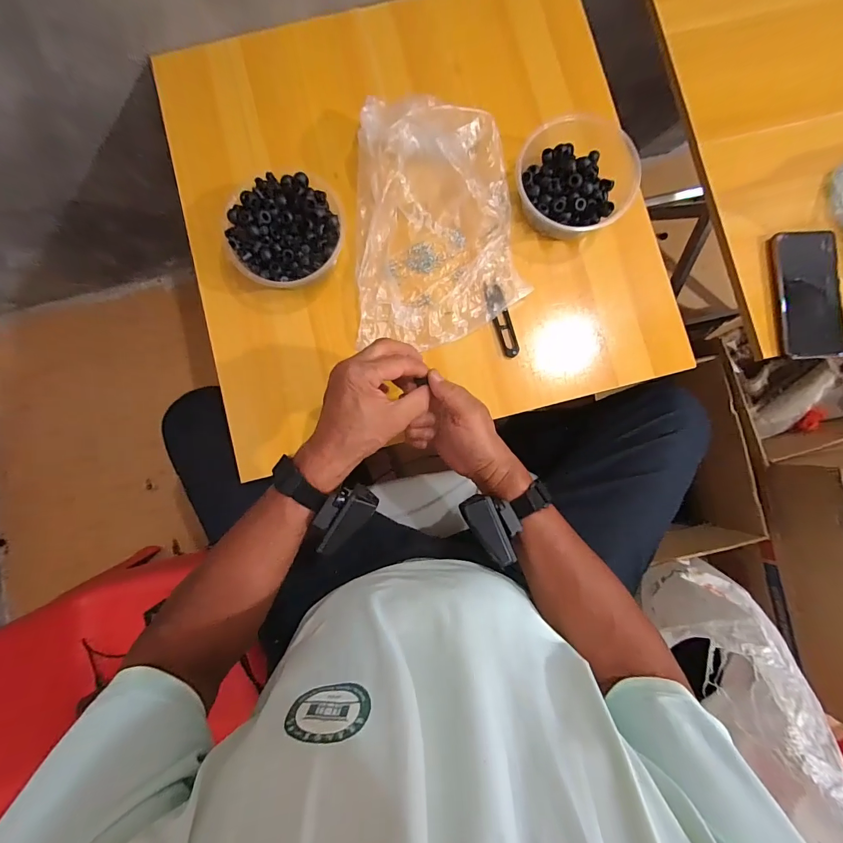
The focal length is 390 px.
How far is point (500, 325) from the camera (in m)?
0.50
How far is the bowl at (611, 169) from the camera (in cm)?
49.7
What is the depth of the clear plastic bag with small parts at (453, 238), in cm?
48.5
